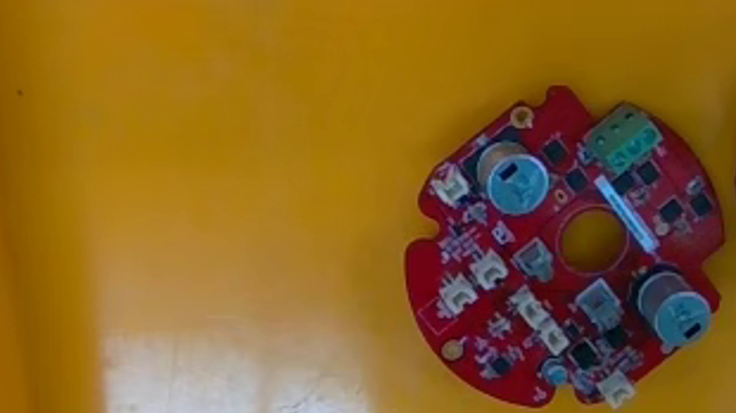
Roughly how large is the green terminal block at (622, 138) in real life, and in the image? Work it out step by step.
Physical size ≈ 1.7 cm
Endpoints: (599, 162), (644, 117)
Size in the image = √((644 - 599)² + (162 - 117)²) = 64 px
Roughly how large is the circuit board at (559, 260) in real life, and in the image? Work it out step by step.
Physical size ≈ 9.1 cm
Endpoints: (445, 360), (687, 150)
Size in the image = √((687 - 445)² + (360 - 150)²) = 320 px
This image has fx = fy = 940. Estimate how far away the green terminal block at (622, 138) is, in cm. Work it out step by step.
Depth = focal length · physical size / size in the image = 940 · 1.7 / 64 = 25.0 cm
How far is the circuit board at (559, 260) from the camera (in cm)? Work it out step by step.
Depth = focal length · physical size / size in the image = 940 · 9.1 / 320 = 26.7 cm
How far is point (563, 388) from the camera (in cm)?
28.8
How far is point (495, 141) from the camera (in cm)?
25.3
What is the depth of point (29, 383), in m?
0.286
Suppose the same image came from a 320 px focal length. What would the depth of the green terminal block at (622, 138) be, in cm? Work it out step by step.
Depth = focal length · physical size / size in the image = 320 · 1.7 / 64 = 8.5 cm
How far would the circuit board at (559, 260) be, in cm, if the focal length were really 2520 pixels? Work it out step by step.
Depth = focal length · physical size / size in the image = 2520 · 9.1 / 320 = 71.7 cm
